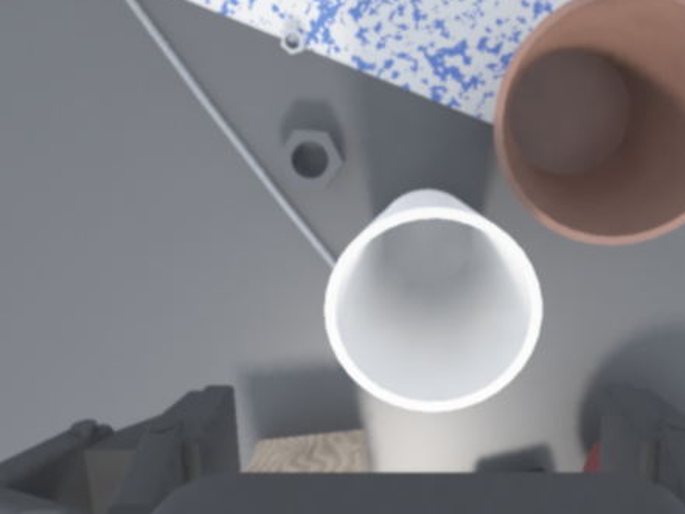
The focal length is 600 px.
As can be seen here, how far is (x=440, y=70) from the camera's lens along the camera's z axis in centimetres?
27.1

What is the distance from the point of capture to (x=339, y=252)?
0.298 m

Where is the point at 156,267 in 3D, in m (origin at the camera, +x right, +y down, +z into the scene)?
(-0.092, 0.005, 0.312)

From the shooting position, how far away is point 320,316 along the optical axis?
308mm

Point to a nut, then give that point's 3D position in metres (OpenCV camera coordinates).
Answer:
(294,165), at (-0.022, -0.042, 0.280)

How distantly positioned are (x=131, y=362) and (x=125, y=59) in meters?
0.152

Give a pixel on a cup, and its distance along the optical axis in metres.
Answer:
[432, 305], 0.270 metres

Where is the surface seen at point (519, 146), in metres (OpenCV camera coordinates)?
(0.082, -0.051, 0.271)

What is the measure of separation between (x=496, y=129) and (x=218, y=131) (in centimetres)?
14.2

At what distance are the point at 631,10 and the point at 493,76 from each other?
0.248 feet

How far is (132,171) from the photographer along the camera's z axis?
0.984 ft

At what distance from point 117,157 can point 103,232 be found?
38 mm

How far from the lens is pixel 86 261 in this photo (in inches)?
12.41

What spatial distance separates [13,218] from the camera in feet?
1.029

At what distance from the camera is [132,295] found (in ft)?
1.041

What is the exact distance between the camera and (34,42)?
0.289 meters
